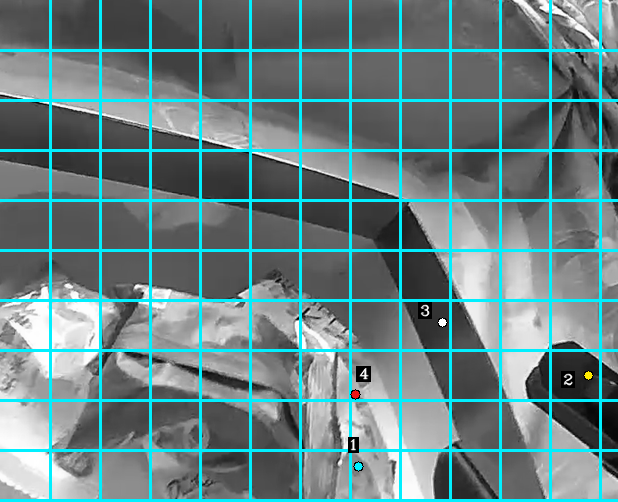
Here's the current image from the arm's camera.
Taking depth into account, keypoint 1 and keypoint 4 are 3 cm apart.
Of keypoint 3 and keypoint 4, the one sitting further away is keypoint 3.
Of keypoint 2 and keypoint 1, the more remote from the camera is keypoint 1.
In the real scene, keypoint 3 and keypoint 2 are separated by 12 cm, point to point.
